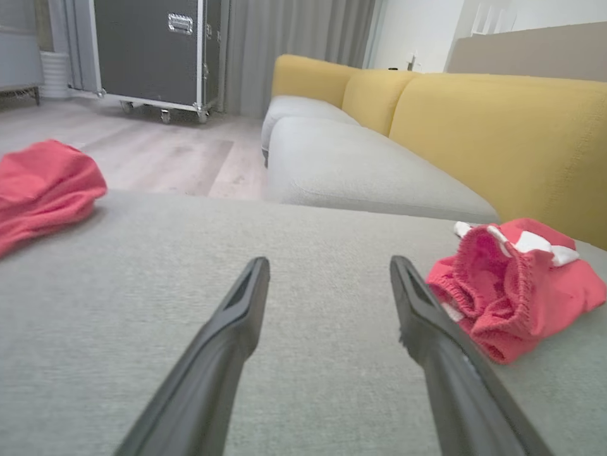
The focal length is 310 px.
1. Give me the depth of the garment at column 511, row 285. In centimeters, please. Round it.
It's about 23 cm away.
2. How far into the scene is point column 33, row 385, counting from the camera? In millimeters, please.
172 mm, roughly.
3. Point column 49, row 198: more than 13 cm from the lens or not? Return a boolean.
true
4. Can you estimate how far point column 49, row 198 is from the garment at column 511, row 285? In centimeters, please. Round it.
That's roughly 43 cm.
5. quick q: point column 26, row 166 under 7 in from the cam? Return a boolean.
false
